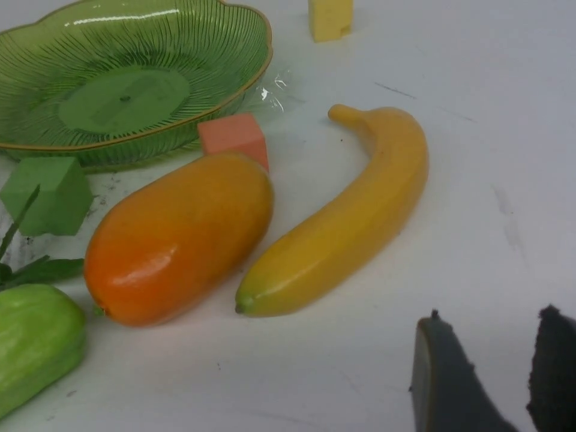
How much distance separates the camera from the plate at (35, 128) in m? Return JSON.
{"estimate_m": 0.413}
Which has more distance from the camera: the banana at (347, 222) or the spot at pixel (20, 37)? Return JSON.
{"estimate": "spot at pixel (20, 37)"}
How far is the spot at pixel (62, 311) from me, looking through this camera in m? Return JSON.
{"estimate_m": 0.239}
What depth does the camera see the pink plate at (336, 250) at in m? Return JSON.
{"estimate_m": null}
